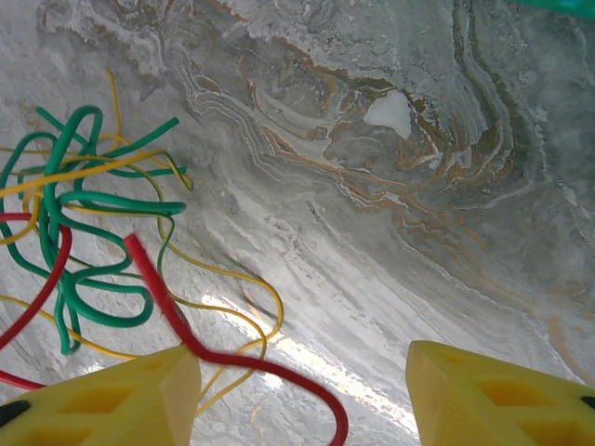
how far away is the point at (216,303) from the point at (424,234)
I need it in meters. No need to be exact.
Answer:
0.11
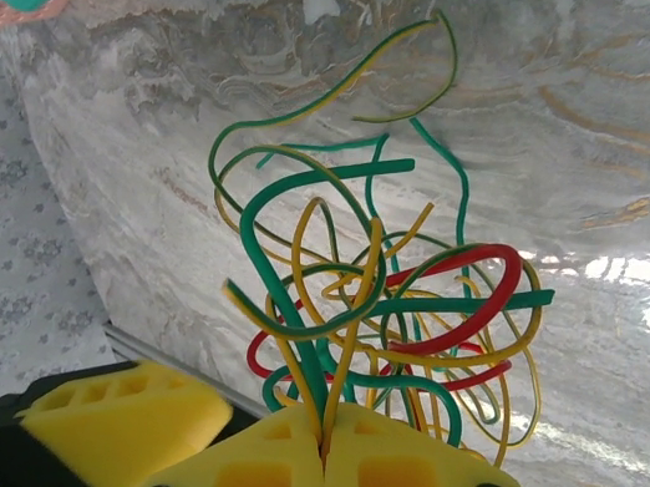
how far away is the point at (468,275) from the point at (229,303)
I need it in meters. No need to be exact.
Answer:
0.23
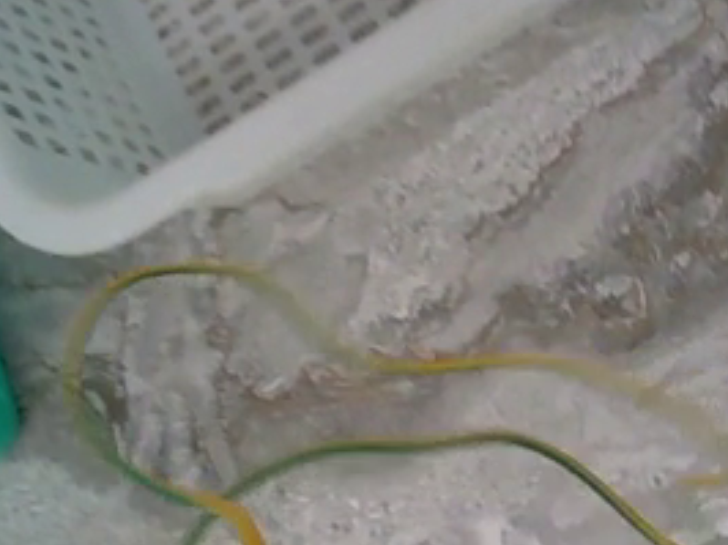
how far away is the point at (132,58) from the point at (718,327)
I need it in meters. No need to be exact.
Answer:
0.23
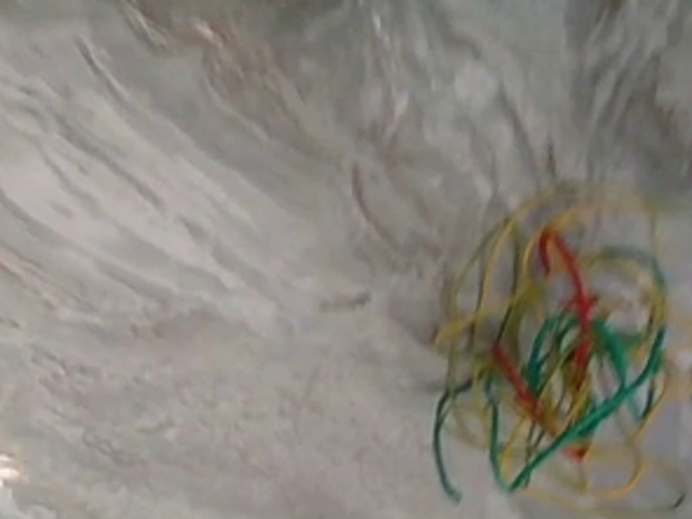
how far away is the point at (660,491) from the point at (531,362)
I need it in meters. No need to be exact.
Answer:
0.22
